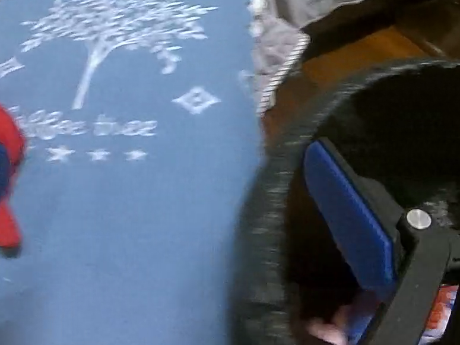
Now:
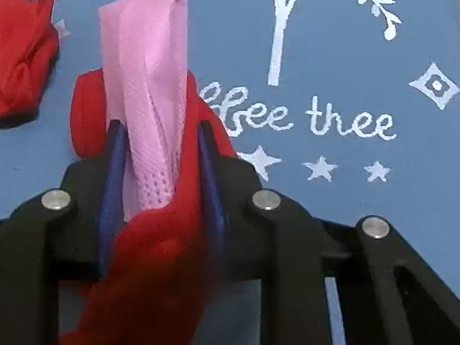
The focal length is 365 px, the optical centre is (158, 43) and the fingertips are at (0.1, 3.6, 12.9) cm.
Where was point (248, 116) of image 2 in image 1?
[58, 128]
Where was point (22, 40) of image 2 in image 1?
out of view
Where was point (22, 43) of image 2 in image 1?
out of view
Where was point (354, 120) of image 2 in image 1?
[127, 125]
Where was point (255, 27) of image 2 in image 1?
[74, 74]
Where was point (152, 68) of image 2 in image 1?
out of view
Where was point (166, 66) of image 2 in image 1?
out of view
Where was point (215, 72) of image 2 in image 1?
[42, 103]
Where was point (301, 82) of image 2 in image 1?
[97, 105]
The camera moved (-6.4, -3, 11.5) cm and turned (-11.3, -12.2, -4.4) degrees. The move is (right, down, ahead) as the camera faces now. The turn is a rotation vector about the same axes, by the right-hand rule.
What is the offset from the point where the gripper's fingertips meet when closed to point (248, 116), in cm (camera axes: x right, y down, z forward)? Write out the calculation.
In image 1: (58, 128)
Lens distortion: too large to triangulate
Depth by eye ≈ 17.3 cm
Right of the camera ≈ 4.5 cm
Down from the camera ≈ 3.6 cm
Offset = (right, down, depth) − fingertips = (4.5, 3.6, 17.3) − (0.1, 3.6, 12.9) = (4.4, 0.0, 4.4) cm
Between the fingers? no
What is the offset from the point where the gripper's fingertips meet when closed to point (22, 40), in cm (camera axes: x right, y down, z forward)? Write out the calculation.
In image 1: out of view, so can't triangulate
Depth by eye ≈ 20.0 cm
Right of the camera ≈ -7.8 cm
Down from the camera ≈ -0.2 cm
Offset = (right, down, depth) − fingertips = (-7.8, -0.2, 20.0) − (0.1, 3.6, 12.9) = (-7.9, -3.8, 7.1) cm
Between the fingers? no
